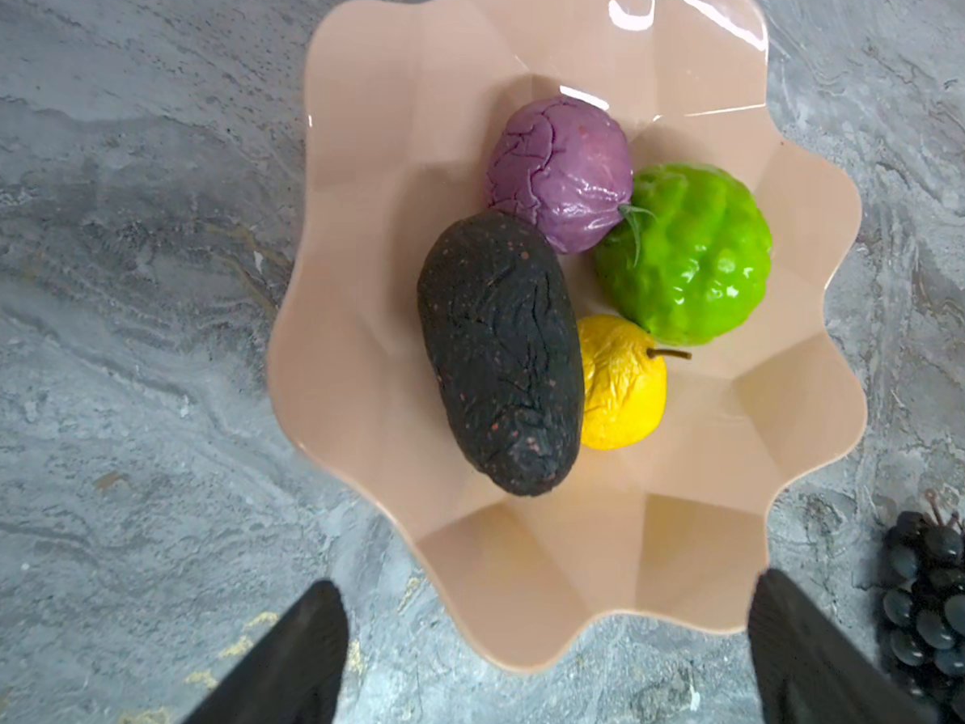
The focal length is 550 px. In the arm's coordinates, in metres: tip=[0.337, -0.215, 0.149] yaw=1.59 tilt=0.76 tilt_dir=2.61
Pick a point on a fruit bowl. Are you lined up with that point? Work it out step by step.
Fruit bowl: pixel (646, 536)
Where the gripper would land if lowered straight down: (416, 511)
Gap right in the image ≈ 0.097 m
Gap up in the image ≈ -0.021 m
Image right, in the arm's axes = (cos(yaw), sin(yaw)) = (cos(1.59), sin(1.59)) = (-0.019, 1.000)
Image up, in the arm's axes = (-sin(yaw), cos(yaw)) = (-1.000, -0.019)
Move = gap right × image right + gap up × image up = 0.097 × (-0.019, 1.000) + (-0.021) × (-1.000, -0.019) = (0.019, 0.097) m
Goal = tip + move = (0.337, -0.215) + (0.019, 0.097) = (0.356, -0.118) m
Distance to move = √(0.019² + 0.097²) = 0.099 m
Lined up (within 0.02 m)? 0.099 ≥ 0.02, so no
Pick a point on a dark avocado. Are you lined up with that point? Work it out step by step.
Dark avocado: pixel (501, 334)
Where the gripper would land if lowered straight down: (416, 511)
Gap right in the image ≈ 0.019 m
Gap up in the image ≈ 0.051 m
Image right, in the arm's axes = (cos(yaw), sin(yaw)) = (cos(1.59), sin(1.59)) = (-0.019, 1.000)
Image up, in the arm's axes = (-sin(yaw), cos(yaw)) = (-1.000, -0.019)
Move = gap right × image right + gap up × image up = 0.019 × (-0.019, 1.000) + 0.051 × (-1.000, -0.019) = (-0.051, 0.018) m
Goal = tip + move = (0.337, -0.215) + (-0.051, 0.018) = (0.286, -0.197) m
Distance to move = √((-0.051)² + 0.018²) = 0.054 m
Lined up (within 0.02 m)? 0.054 ≥ 0.02, so no
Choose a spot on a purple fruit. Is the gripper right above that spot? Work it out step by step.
Purple fruit: pixel (560, 166)
Where the gripper would land if lowered straight down: (416, 511)
Gap right in the image ≈ 0.045 m
Gap up in the image ≈ 0.110 m
Image right, in the arm's axes = (cos(yaw), sin(yaw)) = (cos(1.59), sin(1.59)) = (-0.019, 1.000)
Image up, in the arm's axes = (-sin(yaw), cos(yaw)) = (-1.000, -0.019)
Move = gap right × image right + gap up × image up = 0.045 × (-0.019, 1.000) + 0.110 × (-1.000, -0.019) = (-0.111, 0.043) m
Goal = tip + move = (0.337, -0.215) + (-0.111, 0.043) = (0.226, -0.172) m
Distance to move = √((-0.111)² + 0.043²) = 0.119 m
Lined up (within 0.02 m)? 0.119 ≥ 0.02, so no
